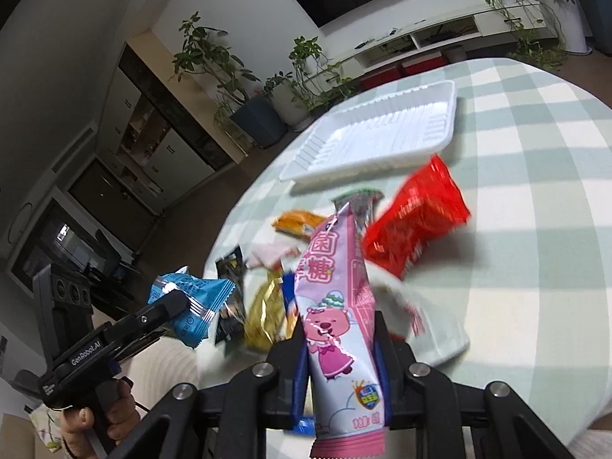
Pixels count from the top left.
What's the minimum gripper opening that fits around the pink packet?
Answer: 2.5 centimetres
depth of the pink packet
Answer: 10.8 centimetres
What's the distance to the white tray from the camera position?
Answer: 37.4 centimetres
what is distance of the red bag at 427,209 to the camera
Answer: 17.4 centimetres
